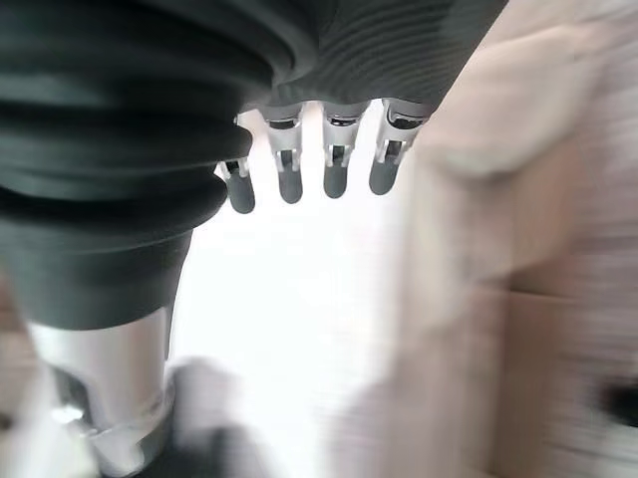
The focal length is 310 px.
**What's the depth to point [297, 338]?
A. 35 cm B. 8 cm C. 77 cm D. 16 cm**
A

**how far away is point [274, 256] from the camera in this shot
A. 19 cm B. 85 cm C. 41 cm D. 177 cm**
C

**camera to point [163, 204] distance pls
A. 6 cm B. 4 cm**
A

